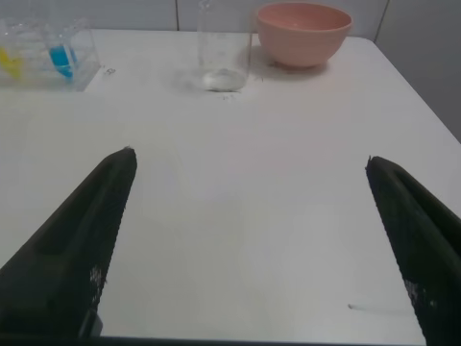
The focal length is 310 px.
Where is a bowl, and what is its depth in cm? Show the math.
Position in the image: (290, 44)
Endpoints: (258, 35), (346, 35)
Span in the image = 346 − 258 = 88 px
Physical span ≈ 12.6 cm
Distance = focal length × physical span / span in the image = 310 × 12.6 / 88 = 44.4 cm
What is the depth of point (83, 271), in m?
0.078
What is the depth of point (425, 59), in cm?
65.2
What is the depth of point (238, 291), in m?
0.231
